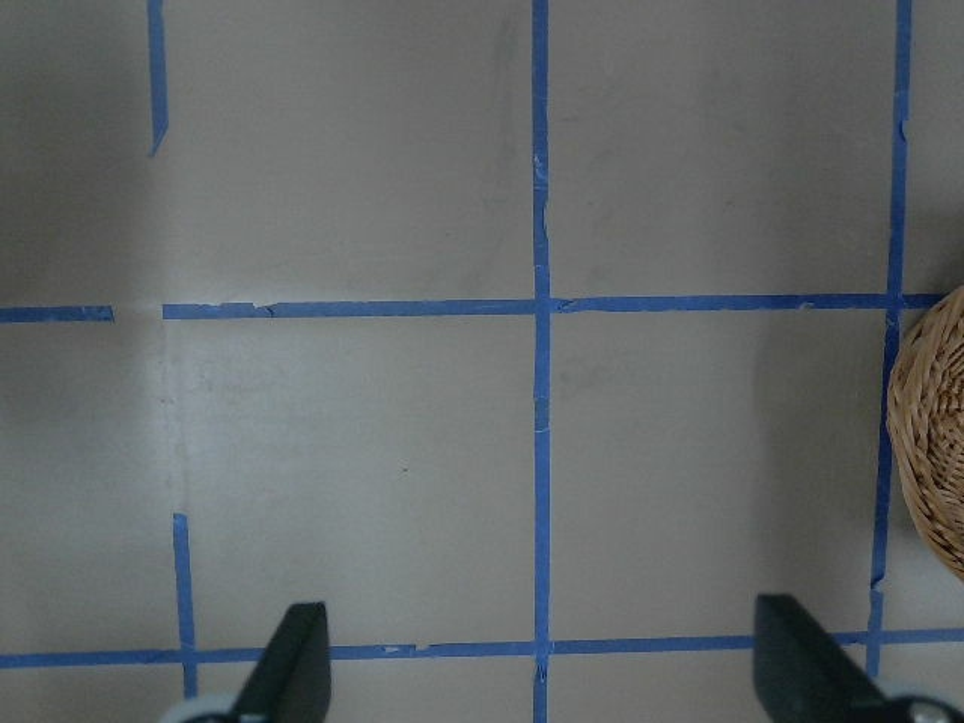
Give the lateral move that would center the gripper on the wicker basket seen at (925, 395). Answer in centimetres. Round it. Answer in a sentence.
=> For the fingers to line up with the wicker basket, the hand should shift 24 cm to the right.
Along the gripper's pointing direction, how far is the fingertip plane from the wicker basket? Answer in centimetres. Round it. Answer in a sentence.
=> Along the gripper's pointing direction, the wicker basket lies ahead of the fingertips by 25 cm.
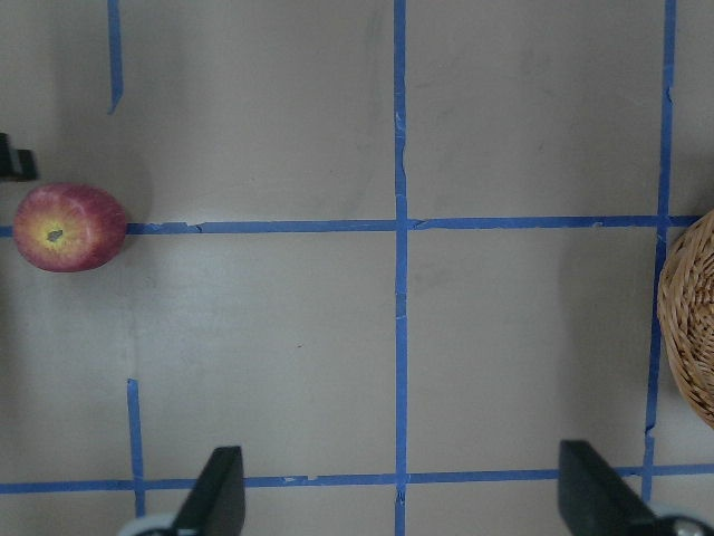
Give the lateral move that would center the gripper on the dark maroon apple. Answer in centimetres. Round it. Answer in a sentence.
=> For the fingers to line up with the dark maroon apple, the hand should shift 24 cm to the left.
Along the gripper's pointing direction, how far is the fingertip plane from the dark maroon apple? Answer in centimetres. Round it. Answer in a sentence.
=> Along the gripper's pointing direction, the dark maroon apple lies ahead of the fingertips by 24 cm.
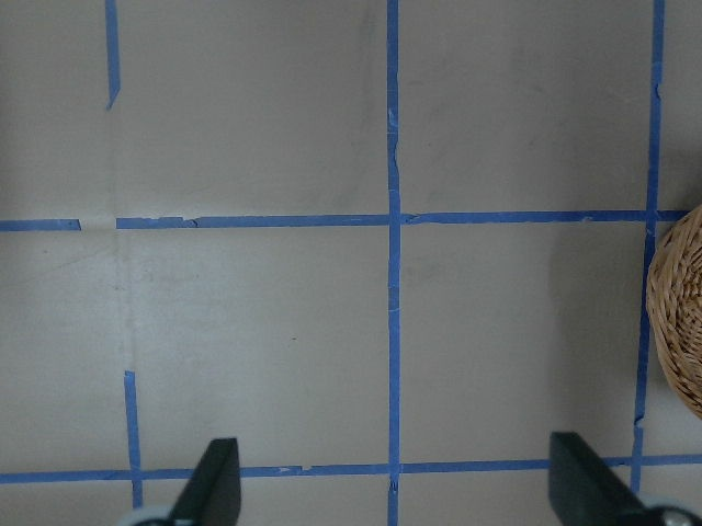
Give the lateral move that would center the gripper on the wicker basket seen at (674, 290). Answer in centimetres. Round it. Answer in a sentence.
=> For the fingers to line up with the wicker basket, the hand should shift 24 cm to the right.
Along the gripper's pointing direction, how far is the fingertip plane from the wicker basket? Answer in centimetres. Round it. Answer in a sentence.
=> Along the gripper's pointing direction, the wicker basket lies ahead of the fingertips by 25 cm.
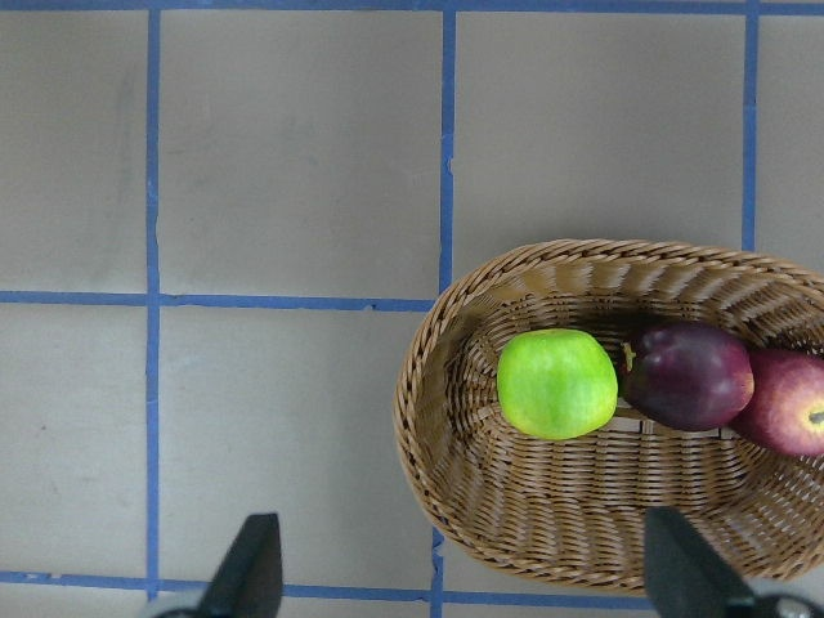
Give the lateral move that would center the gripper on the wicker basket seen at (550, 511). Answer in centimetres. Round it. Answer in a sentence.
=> For the fingers to line up with the wicker basket, the hand should shift 9 cm to the right.
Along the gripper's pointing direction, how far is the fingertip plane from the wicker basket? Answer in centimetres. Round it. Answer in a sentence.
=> Along the gripper's pointing direction, the wicker basket lies ahead of the fingertips by 29 cm.
